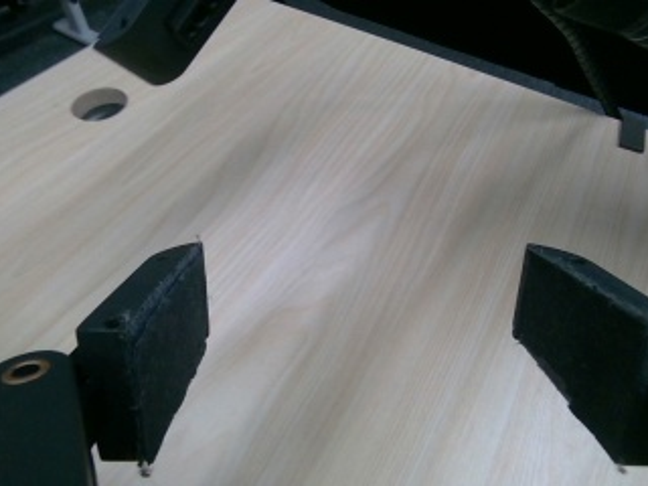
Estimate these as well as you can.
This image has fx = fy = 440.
The camera sees the surface at <15, 209> at a depth of 0.325 meters.
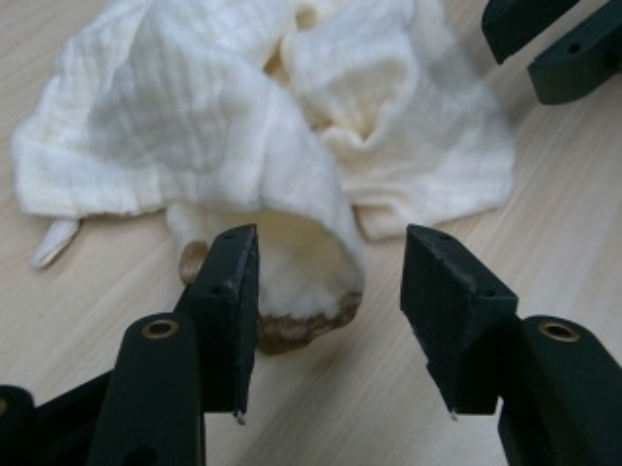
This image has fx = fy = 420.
The camera sees the surface at <261, 441> at a depth of 0.117 meters.
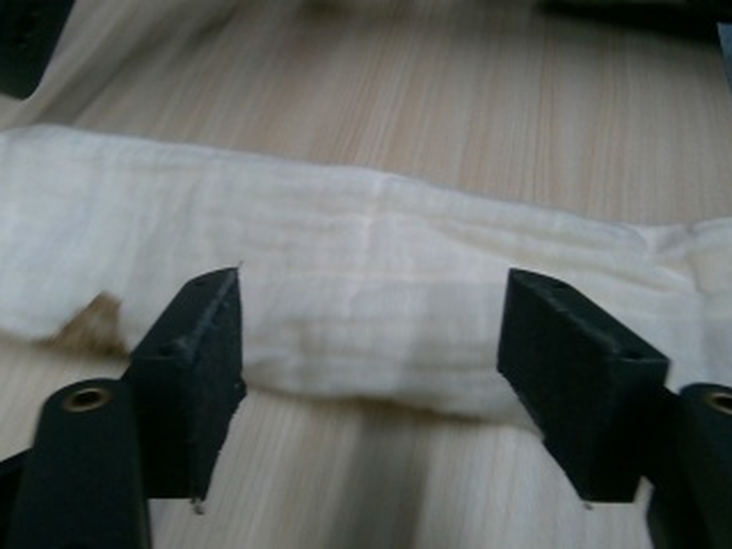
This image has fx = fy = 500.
The camera sees the surface at <225, 110> at a depth of 0.198 meters.
